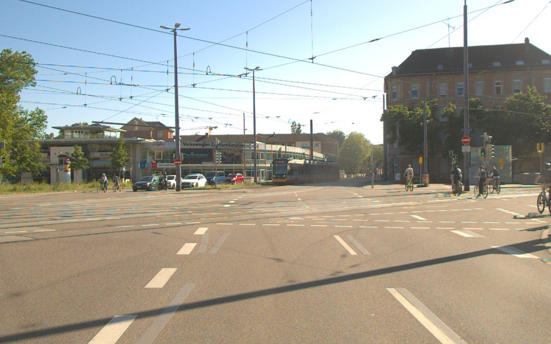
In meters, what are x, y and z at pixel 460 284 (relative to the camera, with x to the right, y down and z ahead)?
(2.72, 1.58, 7.98)

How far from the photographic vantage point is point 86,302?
6706 millimetres

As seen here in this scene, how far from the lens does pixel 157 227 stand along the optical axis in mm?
15194

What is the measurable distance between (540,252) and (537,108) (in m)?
66.5

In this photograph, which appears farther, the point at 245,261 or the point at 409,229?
the point at 409,229

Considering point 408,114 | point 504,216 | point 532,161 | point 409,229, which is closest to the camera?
point 409,229

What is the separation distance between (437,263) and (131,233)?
759cm

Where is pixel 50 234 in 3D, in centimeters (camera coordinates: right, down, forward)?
(-566, 149, 1351)

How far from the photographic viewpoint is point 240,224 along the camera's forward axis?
51.6ft

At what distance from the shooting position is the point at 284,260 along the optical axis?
990 centimetres

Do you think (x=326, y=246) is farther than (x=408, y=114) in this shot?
No

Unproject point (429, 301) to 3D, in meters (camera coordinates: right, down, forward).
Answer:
(1.98, 1.59, 7.00)

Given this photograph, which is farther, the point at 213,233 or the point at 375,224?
the point at 375,224

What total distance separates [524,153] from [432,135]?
1186cm

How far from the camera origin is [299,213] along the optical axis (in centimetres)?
1956

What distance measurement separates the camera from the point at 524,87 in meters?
79.1

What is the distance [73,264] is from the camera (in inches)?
370

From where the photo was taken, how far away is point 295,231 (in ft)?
47.2

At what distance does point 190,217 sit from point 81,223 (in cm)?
355

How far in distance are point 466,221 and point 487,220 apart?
827mm

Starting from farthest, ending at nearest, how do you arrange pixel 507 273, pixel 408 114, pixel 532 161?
pixel 532 161 → pixel 408 114 → pixel 507 273

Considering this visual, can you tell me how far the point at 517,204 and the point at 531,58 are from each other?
64.0 metres

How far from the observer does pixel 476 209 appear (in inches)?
873
